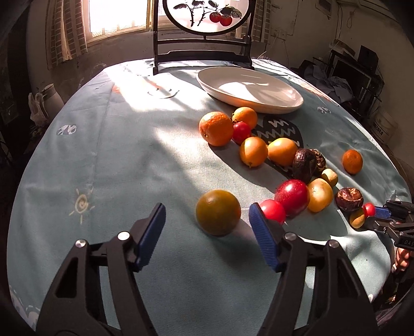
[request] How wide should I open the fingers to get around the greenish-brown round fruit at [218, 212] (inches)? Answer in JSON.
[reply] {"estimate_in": 1.5}
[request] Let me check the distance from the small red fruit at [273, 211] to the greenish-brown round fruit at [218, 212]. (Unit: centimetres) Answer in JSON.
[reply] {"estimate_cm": 5.2}
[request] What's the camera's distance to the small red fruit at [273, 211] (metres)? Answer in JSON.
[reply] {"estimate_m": 0.130}
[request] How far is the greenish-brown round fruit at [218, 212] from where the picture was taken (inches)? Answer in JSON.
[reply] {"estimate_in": 4.7}
